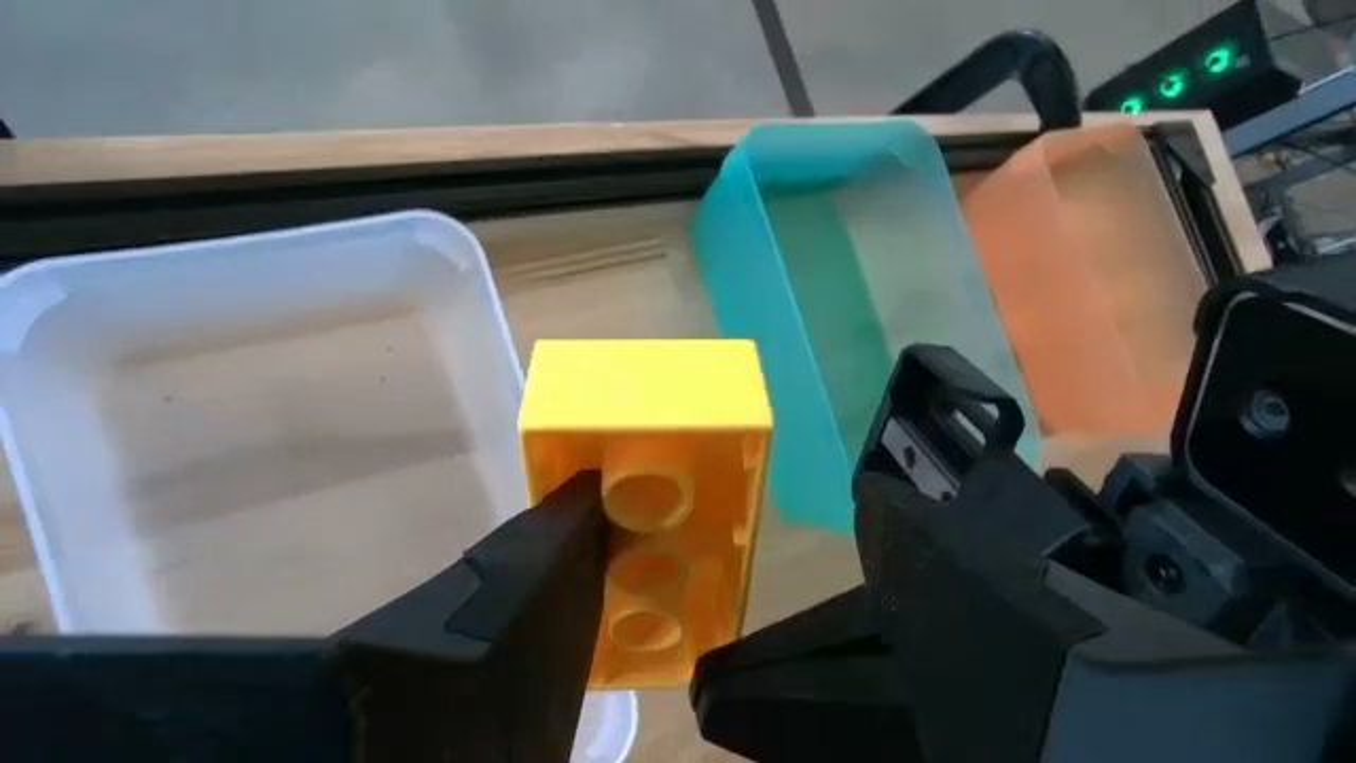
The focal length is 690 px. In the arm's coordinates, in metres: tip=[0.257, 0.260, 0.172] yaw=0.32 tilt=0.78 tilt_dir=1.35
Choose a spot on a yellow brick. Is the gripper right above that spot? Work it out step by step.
Yellow brick: pixel (645, 458)
Spot straight below the gripper: (745, 507)
Offset right in the picture ≈ -0.021 m
Offset up in the picture ≈ 0.005 m
Picture right, in the arm's axes = (cos(yaw), sin(yaw)) = (cos(0.32), sin(0.32)) = (0.949, 0.315)
Picture up, in the arm's axes = (-sin(yaw), cos(yaw)) = (-0.315, 0.949)
Move = offset right × picture right + offset up × picture up = -0.021 × (0.949, 0.315) + 0.005 × (-0.315, 0.949) = (-0.022, -0.002) m
Goal = tip + move = (0.257, 0.260) + (-0.022, -0.002) = (0.235, 0.258) m
Length of the move = √((-0.022)² + (-0.002)²) = 0.022 m
Lined up (within 0.02 m)? 0.022 ≥ 0.02, so no
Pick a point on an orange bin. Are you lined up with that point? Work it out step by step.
Orange bin: pixel (1060, 253)
Spot straight below the gripper: (745, 507)
Offset right in the picture ≈ 0.303 m
Offset up in the picture ≈ 0.180 m
Picture right, in the arm's axes = (cos(yaw), sin(yaw)) = (cos(0.32), sin(0.32)) = (0.949, 0.315)
Picture up, in the arm's axes = (-sin(yaw), cos(yaw)) = (-0.315, 0.949)
Move = offset right × picture right + offset up × picture up = 0.303 × (0.949, 0.315) + 0.180 × (-0.315, 0.949) = (0.231, 0.266) m
Goal = tip + move = (0.257, 0.260) + (0.231, 0.266) = (0.488, 0.526) m
Length of the move = √(0.231² + 0.266²) = 0.352 m
Lined up (within 0.02 m)? 0.352 ≥ 0.02, so no
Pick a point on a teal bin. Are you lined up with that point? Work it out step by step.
Teal bin: pixel (850, 253)
Spot straight below the gripper: (745, 507)
Offset right in the picture ≈ 0.188 m
Offset up in the picture ≈ 0.177 m
Picture right, in the arm's axes = (cos(yaw), sin(yaw)) = (cos(0.32), sin(0.32)) = (0.949, 0.315)
Picture up, in the arm's axes = (-sin(yaw), cos(yaw)) = (-0.315, 0.949)
Move = offset right × picture right + offset up × picture up = 0.188 × (0.949, 0.315) + 0.177 × (-0.315, 0.949) = (0.123, 0.227) m
Goal = tip + move = (0.257, 0.260) + (0.123, 0.227) = (0.380, 0.487) m
Length of the move = √(0.123² + 0.227²) = 0.258 m
Lined up (within 0.02 m)? 0.258 ≥ 0.02, so no
